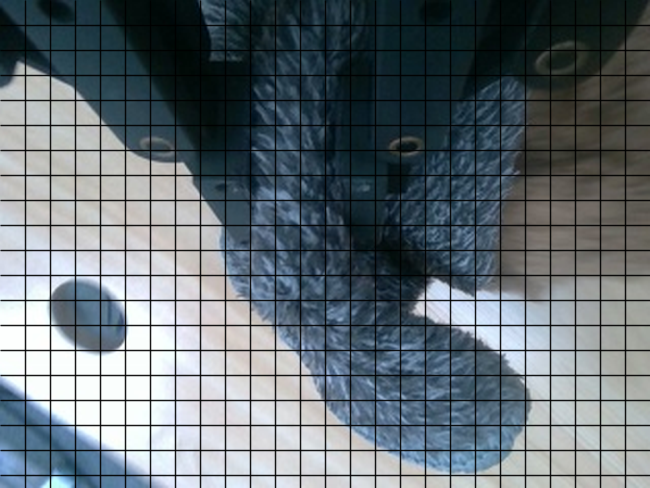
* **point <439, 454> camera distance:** 96 millimetres
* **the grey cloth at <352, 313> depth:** 92 millimetres
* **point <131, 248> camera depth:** 249 millimetres
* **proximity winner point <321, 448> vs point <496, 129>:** Point <496, 129>
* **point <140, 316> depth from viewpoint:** 263 millimetres
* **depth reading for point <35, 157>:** 242 millimetres
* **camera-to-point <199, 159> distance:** 79 millimetres
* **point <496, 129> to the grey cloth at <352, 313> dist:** 50 millimetres
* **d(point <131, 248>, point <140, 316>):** 42 millimetres
